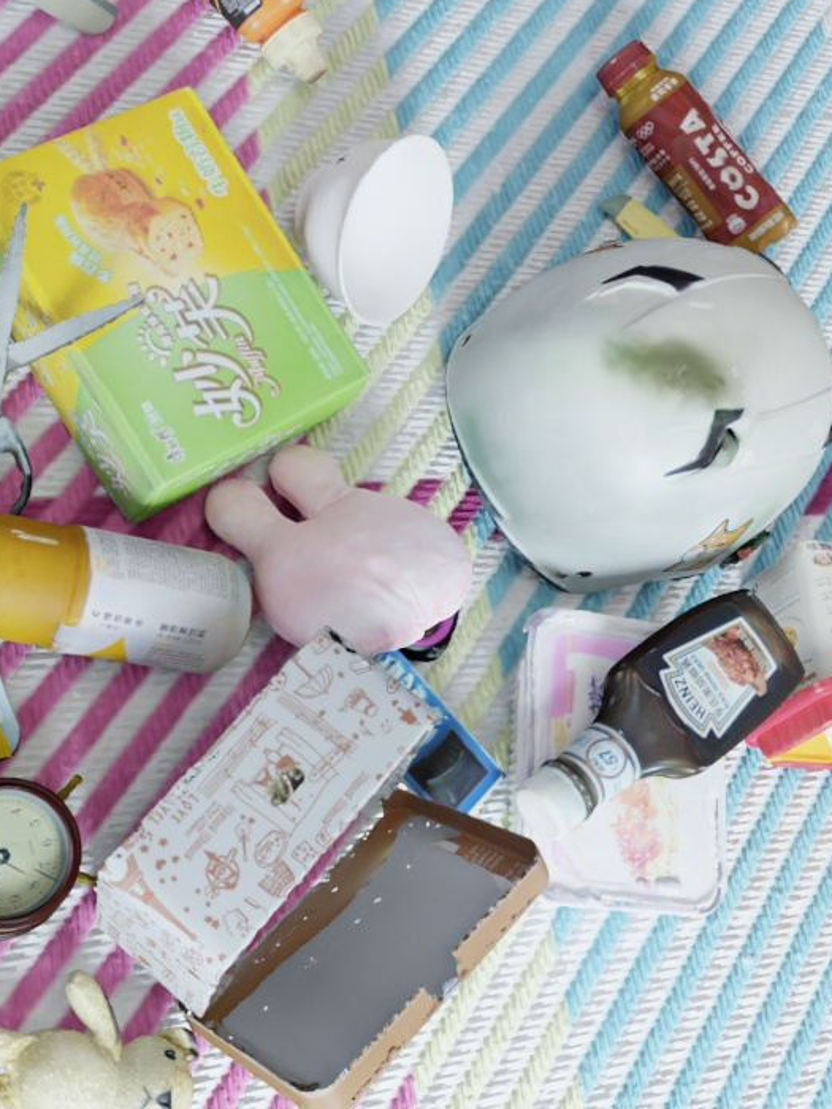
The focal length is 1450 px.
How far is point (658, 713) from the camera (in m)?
0.813
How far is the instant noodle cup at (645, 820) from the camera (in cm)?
87.3
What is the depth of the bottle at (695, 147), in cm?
103.3
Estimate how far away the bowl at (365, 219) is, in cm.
90.3
